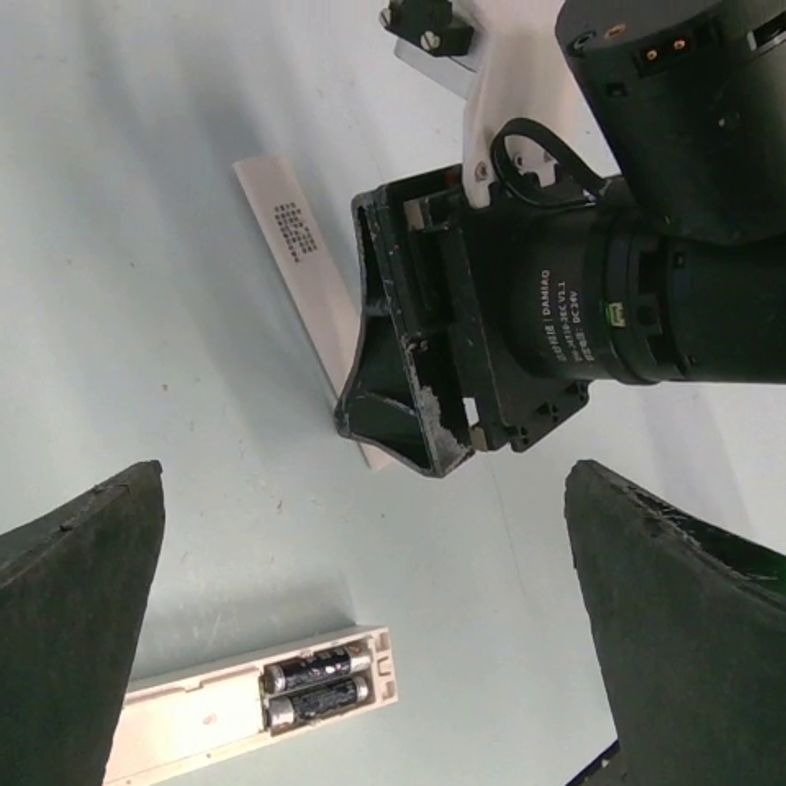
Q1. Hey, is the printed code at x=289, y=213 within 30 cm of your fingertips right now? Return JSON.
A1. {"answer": true}

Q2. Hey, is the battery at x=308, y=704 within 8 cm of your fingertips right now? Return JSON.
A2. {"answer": false}

